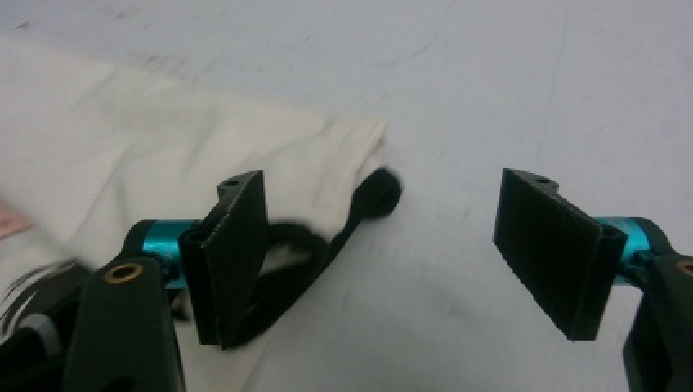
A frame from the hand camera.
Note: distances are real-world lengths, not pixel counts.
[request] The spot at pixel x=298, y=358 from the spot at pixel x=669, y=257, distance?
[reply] 4.0 inches
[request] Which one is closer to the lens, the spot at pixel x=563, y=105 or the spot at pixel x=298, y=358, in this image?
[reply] The spot at pixel x=298, y=358
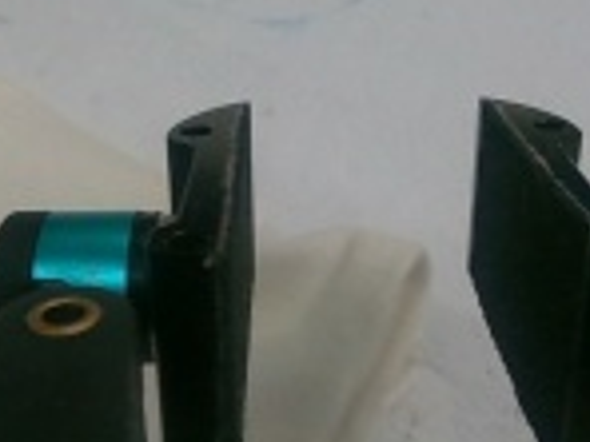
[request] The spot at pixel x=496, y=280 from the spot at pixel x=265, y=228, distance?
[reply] 3.3 inches
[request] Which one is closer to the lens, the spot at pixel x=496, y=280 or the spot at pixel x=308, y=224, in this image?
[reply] The spot at pixel x=496, y=280
